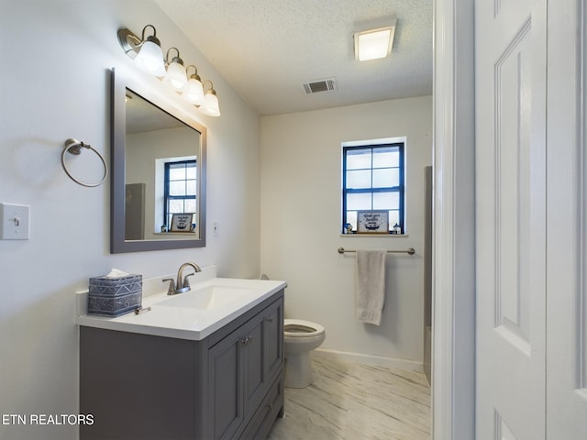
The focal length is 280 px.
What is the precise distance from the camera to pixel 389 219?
2580 millimetres

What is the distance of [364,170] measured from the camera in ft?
8.81

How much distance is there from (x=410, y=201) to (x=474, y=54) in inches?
72.5

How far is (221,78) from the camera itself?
212 cm

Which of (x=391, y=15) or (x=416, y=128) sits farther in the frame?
(x=416, y=128)

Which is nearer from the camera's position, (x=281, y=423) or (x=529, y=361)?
(x=529, y=361)

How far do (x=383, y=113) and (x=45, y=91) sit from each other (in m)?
2.35

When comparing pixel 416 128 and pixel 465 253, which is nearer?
pixel 465 253

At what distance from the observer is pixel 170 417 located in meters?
0.94

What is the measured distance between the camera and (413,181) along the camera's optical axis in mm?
2426

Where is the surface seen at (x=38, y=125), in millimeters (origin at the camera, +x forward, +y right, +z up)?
(955, -883, 329)

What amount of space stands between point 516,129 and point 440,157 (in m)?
0.24

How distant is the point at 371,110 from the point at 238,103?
1.20 m

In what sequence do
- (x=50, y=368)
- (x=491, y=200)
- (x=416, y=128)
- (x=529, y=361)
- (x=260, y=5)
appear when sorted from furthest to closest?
(x=416, y=128) → (x=260, y=5) → (x=50, y=368) → (x=491, y=200) → (x=529, y=361)

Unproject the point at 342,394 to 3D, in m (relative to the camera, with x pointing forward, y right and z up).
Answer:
(2.02, 0.36, -1.28)

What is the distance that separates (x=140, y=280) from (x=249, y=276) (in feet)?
4.52

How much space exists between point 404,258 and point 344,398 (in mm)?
1210

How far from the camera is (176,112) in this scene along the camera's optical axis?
160 cm

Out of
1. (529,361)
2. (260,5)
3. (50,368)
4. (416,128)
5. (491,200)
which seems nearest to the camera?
(529,361)

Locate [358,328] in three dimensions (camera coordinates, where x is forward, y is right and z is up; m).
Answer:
(2.53, 0.60, -1.00)

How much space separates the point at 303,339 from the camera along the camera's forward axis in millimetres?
2037

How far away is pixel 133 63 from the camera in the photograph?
4.35 ft

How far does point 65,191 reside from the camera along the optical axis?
1.04m
